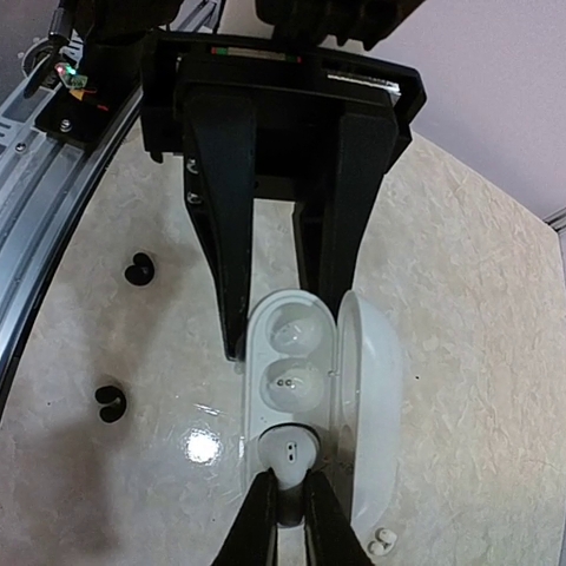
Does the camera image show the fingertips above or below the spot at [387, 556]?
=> above
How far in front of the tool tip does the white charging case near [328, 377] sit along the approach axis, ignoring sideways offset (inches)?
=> 0.8in
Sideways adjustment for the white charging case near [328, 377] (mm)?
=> 10mm to the right
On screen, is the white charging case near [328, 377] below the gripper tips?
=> no
